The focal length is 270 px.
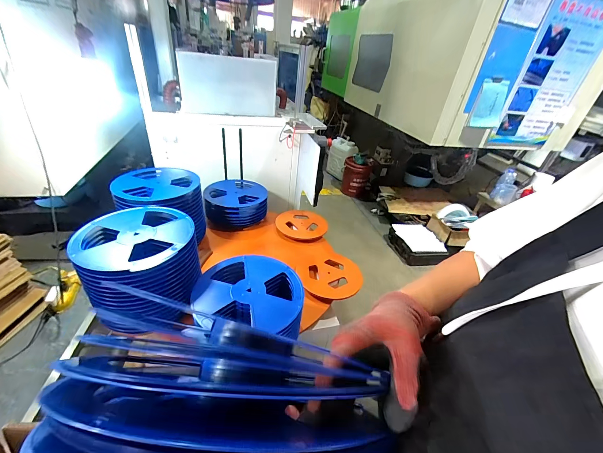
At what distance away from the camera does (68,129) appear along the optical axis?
1.632 meters

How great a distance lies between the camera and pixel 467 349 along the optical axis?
23.1 centimetres

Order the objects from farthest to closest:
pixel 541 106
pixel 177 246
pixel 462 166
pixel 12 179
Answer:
pixel 462 166 → pixel 541 106 → pixel 12 179 → pixel 177 246

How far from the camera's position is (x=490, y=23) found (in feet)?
4.993

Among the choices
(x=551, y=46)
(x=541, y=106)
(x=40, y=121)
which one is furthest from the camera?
(x=541, y=106)

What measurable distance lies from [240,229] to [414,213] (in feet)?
5.991

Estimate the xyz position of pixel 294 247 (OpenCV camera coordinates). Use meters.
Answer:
(-0.037, 0.104, 1.316)

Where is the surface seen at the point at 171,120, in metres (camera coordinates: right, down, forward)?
(-0.665, -0.540, 1.381)

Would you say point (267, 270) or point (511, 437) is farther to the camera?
point (267, 270)

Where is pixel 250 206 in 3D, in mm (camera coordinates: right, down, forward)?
(-254, -99, 1345)

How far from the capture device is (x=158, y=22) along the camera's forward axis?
1.331m

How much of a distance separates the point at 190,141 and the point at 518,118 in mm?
2253

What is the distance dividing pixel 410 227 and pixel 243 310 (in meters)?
1.904

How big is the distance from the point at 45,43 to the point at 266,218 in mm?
1289

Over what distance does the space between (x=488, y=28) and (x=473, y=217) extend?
127.6cm

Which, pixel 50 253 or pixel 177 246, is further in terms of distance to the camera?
pixel 50 253

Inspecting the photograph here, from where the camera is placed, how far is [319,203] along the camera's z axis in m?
2.811

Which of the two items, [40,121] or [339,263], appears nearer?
[339,263]

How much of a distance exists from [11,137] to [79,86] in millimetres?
914

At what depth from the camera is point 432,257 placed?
206.4cm

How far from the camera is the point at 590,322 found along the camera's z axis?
174mm

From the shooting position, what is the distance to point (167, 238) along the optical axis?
860 mm

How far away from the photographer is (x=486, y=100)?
179.7 cm
